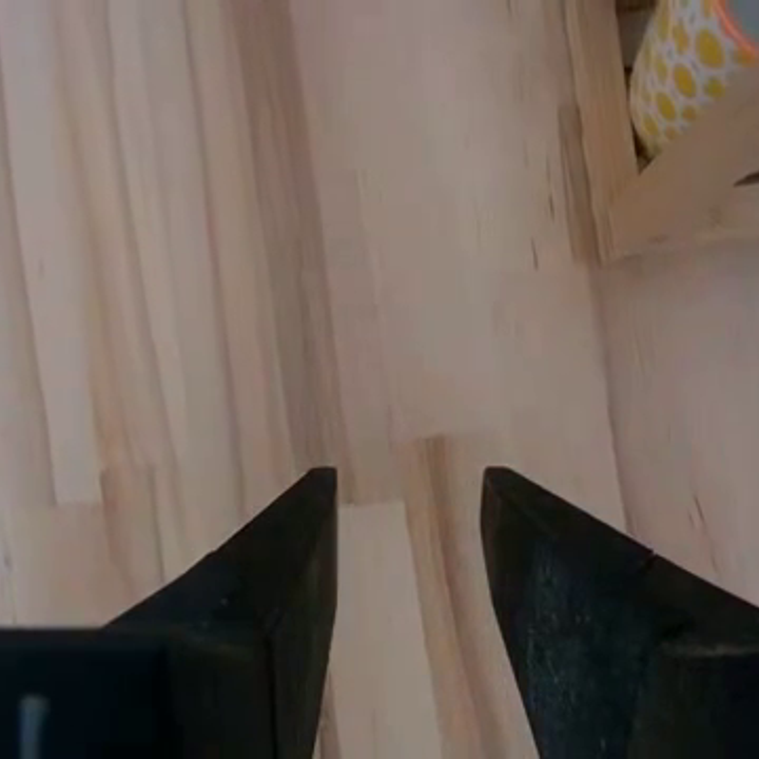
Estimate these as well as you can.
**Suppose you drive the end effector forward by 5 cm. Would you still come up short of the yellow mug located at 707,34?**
yes

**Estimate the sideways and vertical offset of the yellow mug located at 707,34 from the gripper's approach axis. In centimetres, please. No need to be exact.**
Move the gripper 9 cm to the right and 9 cm up.

